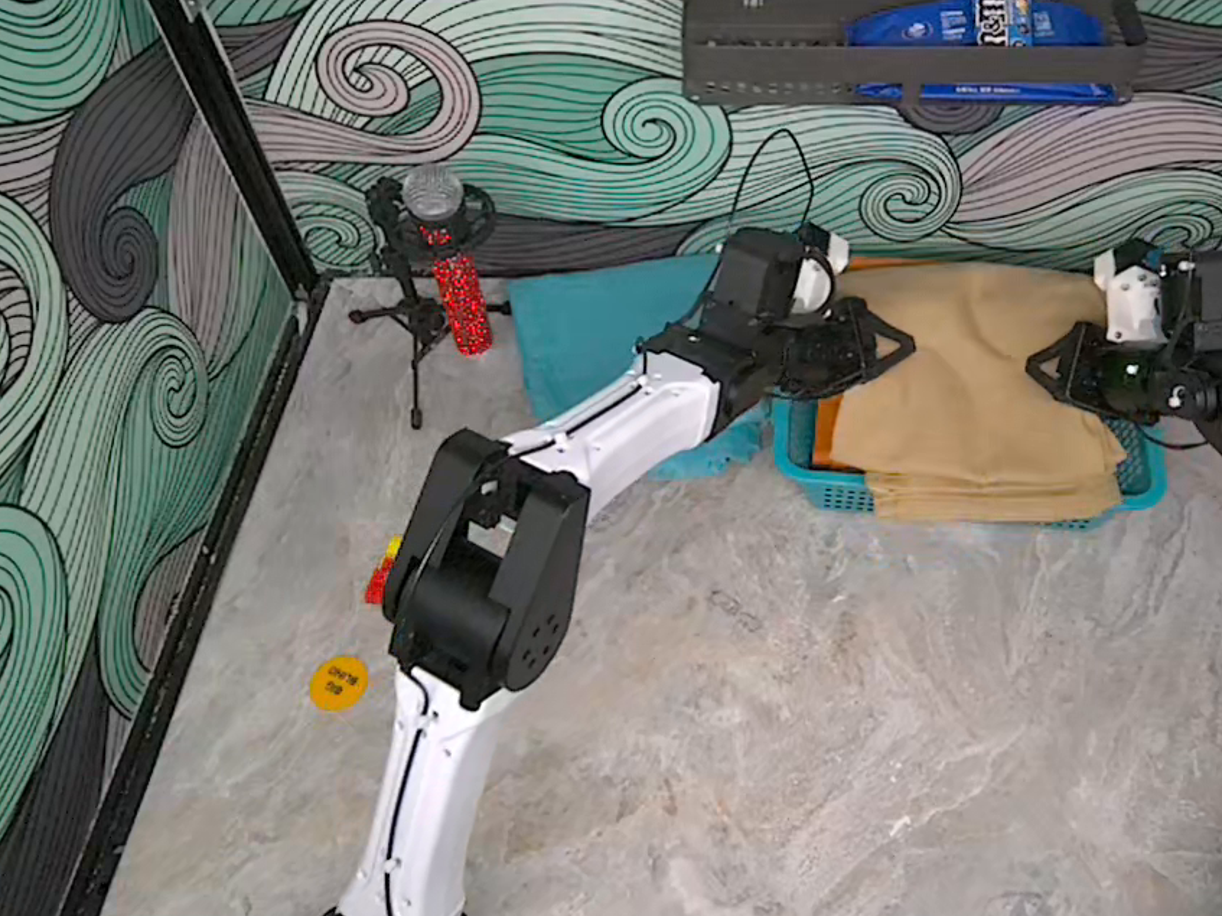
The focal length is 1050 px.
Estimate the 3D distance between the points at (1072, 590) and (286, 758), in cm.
70.5
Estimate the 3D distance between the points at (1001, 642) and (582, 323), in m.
0.549
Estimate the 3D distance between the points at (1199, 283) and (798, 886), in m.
0.542
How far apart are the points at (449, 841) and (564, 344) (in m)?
0.586
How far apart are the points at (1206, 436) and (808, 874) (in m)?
0.451
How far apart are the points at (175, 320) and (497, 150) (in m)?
0.368
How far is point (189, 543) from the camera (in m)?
1.052
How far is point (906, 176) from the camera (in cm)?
118.6
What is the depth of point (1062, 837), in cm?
83.5
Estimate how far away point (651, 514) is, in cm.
102.7
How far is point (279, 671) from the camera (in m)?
0.918
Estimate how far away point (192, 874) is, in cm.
81.6
